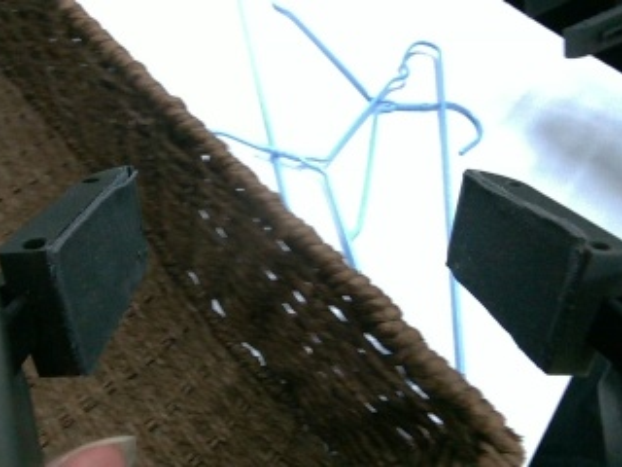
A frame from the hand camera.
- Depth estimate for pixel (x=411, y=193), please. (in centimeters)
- 32.5 cm
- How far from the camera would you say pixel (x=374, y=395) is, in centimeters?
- 14.6 cm
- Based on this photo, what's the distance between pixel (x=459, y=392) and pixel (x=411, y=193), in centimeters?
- 22.4 cm
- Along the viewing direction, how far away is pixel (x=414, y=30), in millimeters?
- 453 mm
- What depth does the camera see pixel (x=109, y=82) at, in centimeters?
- 16.3 cm
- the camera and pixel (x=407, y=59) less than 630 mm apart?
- Yes
